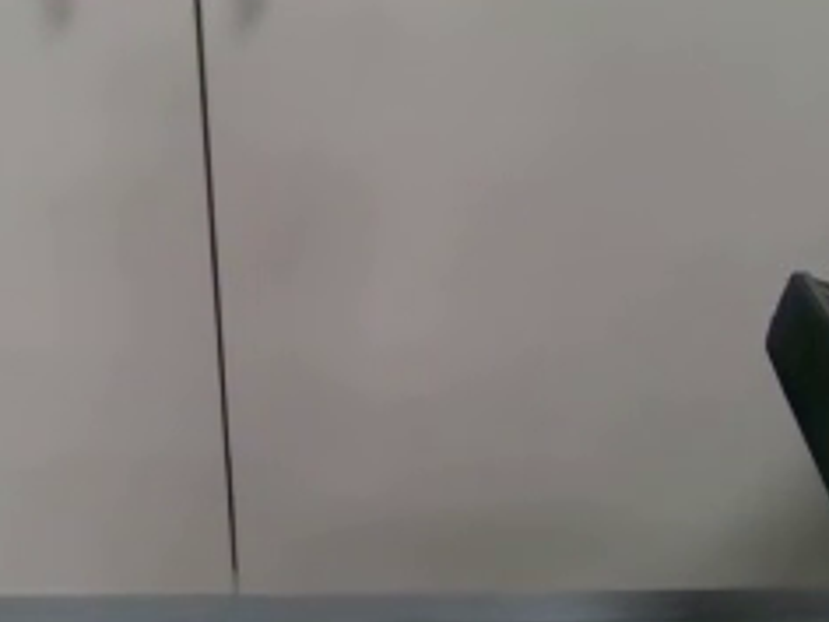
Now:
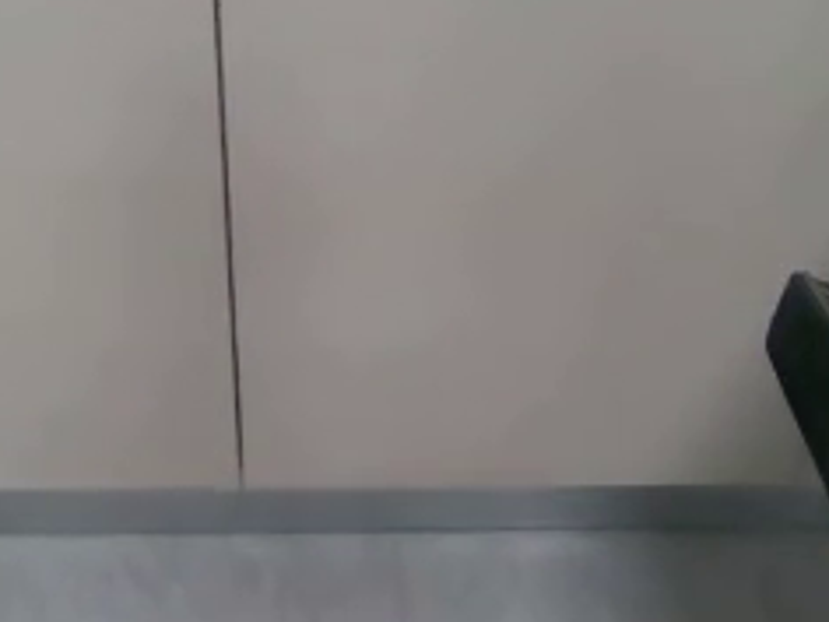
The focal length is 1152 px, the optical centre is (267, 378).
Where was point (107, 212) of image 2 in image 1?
[82, 311]
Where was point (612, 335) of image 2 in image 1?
[647, 434]
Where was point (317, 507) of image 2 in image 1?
[319, 599]
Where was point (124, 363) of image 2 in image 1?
[105, 466]
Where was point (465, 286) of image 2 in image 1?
[484, 385]
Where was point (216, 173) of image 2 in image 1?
[204, 270]
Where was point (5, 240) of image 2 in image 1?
out of view
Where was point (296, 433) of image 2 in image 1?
[296, 535]
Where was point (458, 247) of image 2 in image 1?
[477, 346]
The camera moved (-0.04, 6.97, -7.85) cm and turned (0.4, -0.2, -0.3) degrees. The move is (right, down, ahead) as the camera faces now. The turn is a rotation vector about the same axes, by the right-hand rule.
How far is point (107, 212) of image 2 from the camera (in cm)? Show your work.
In image 1: (82, 311)
Lens distortion: small
Corrected for the turn = (82, 311) rotated by (-0.4, 0.2, 0.3) degrees = (87, 318)
Disparity in y = 318 - 212 = 106 px
Pixels from centre = 318 - 378 = -60 px
Depth = (focal length * move down - pixels from centre * move ahead) / disparity = (1152 * 6.97 - (-60) * (-7.85)) / 106 = (8029.44 - 471) / 106 = 7558.44 / 106 = 71.3 cm
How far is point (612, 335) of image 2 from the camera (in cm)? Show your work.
In image 1: (647, 434)
Lens distortion: small
Corrected for the turn = (647, 434) rotated by (-0.4, 0.2, 0.3) degrees = (651, 444)
Disparity in y = 444 - 335 = 109 px
Pixels from centre = 444 - 378 = 66 px
Depth = (focal length * move down - pixels from centre * move ahead) / disparity = (1152 * 6.97 - 66 * (-7.85)) / 109 = (8029.44 - (-518.1)) / 109 = 8547.54 / 109 = 78.4 cm
